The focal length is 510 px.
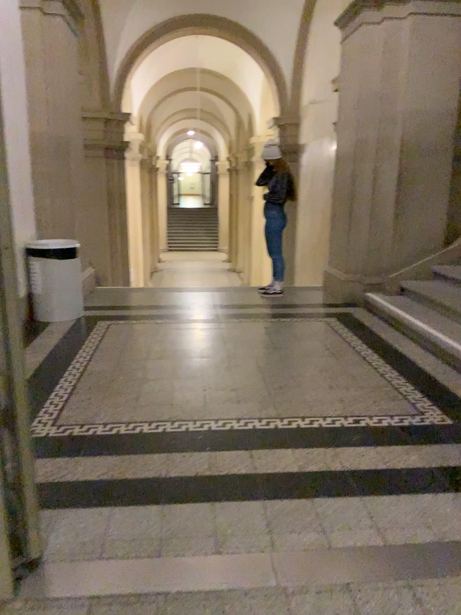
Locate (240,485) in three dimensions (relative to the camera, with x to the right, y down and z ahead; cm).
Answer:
(4, 78, 215)

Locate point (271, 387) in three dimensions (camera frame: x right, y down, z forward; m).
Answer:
(0.26, 0.54, 3.20)

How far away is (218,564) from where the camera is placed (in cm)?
170

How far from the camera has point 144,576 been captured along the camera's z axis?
164 cm

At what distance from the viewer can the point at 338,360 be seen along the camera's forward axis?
371cm

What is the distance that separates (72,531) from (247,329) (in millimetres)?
2801

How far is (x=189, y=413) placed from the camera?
2816mm

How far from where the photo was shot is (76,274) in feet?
15.8

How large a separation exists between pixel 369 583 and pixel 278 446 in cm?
89

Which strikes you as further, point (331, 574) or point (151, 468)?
point (151, 468)

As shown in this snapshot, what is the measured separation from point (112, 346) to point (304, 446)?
6.61 feet

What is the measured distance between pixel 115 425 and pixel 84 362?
1.05m

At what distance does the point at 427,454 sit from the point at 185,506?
1.18 m

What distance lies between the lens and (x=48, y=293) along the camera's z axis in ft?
15.3

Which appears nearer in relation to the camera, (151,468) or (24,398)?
(24,398)

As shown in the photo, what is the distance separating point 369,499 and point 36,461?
1.46 metres

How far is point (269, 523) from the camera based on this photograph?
1.91 m

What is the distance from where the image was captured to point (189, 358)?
371cm

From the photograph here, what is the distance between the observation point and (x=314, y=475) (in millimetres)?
2223

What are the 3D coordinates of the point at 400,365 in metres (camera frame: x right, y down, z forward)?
(1.21, 0.46, 3.59)
